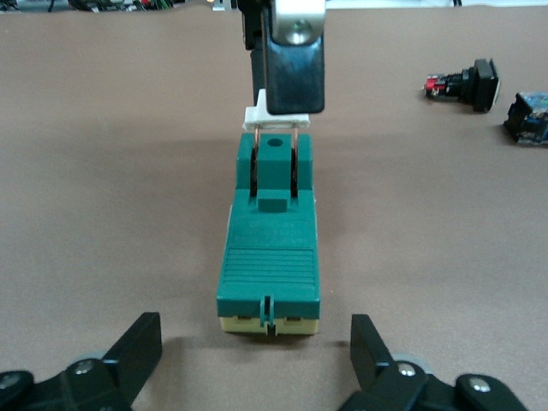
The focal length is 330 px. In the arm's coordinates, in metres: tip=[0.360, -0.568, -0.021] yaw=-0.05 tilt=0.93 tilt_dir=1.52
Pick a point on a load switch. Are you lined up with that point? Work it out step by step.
Load switch: at (270, 231)
Going straight down, the gripper lands at: (255, 334)
Gap right in the picture ≈ 0.007 m
Gap up in the picture ≈ 0.031 m
Picture right, in the arm's axes = (cos(yaw), sin(yaw)) = (cos(-0.05), sin(-0.05)) = (0.999, -0.050)
Picture up, in the arm's axes = (-sin(yaw), cos(yaw)) = (0.050, 0.999)
Move = gap right × picture right + gap up × picture up = 0.007 × (0.999, -0.050) + 0.031 × (0.050, 0.999) = (0.009, 0.031) m
Goal = tip + move = (0.360, -0.568) + (0.009, 0.031) = (0.369, -0.537) m
Length of the move = √(0.009² + 0.031²) = 0.032 m
Lined up (within 0.02 m)? 0.032 ≥ 0.02, so no
